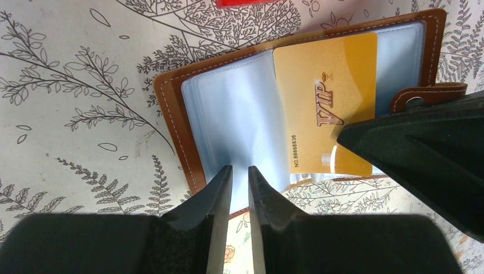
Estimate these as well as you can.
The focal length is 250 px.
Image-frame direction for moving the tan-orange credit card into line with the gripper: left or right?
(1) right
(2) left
2
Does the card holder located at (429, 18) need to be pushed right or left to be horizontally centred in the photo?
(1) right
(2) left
2
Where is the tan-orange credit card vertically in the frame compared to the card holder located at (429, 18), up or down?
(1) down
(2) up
1
